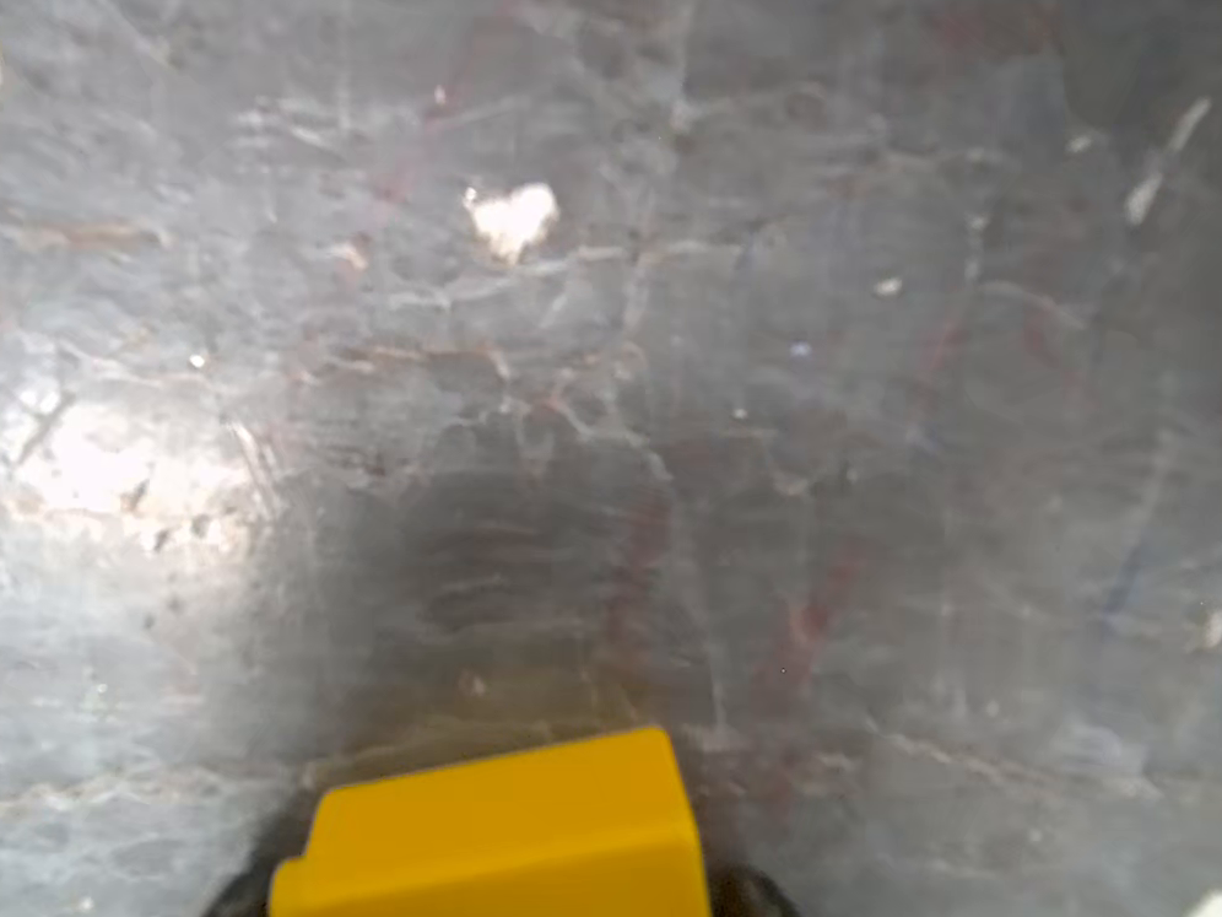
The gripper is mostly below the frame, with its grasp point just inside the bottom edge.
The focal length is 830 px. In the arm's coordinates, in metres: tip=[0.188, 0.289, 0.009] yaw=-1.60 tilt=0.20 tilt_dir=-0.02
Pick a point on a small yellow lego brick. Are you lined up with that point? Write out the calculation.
Small yellow lego brick: pixel (491, 906)
Going straight down, the gripper lands at: (513, 910)
Gap right in the image ≈ -0.002 m
Gap up in the image ≈ 0.012 m
Image right, in the arm's axes = (cos(yaw), sin(yaw)) = (cos(-1.60), sin(-1.60)) = (-0.029, -1.000)
Image up, in the arm's axes = (-sin(yaw), cos(yaw)) = (1.000, -0.029)
Move = gap right × image right + gap up × image up = -0.002 × (-0.029, -1.000) + 0.012 × (1.000, -0.029) = (0.012, 0.002) m
New position = tip + move = (0.188, 0.289) + (0.012, 0.002) = (0.200, 0.291) m
Distance to move = √(0.012² + 0.002²) = 0.012 m
Lined up (within 0.02 m)? 0.012 < 0.02, so yes
